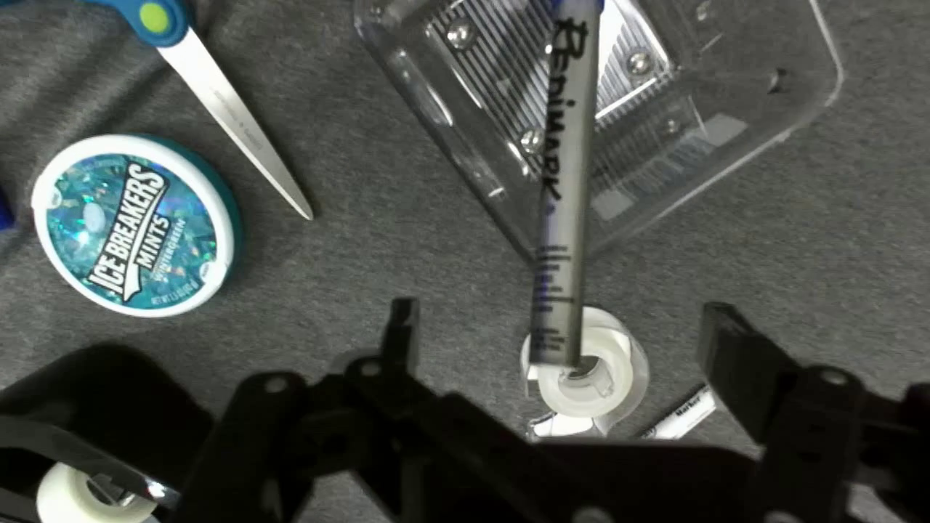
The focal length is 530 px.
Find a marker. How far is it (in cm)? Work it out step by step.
Location: (556, 193)
Endpoints: (541, 180), (586, 183)
Size in the image = √((586 − 541)² + (183 − 180)²) = 45 px
True size ≈ 1.3 cm
Distance from the camera = focal length × true size / size in the image = 530 × 1.3 / 45 = 15.3 cm
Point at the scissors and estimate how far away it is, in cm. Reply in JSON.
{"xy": [169, 31], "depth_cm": 19.4}
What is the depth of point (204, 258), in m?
0.22
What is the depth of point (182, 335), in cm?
25.1
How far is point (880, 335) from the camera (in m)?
0.27
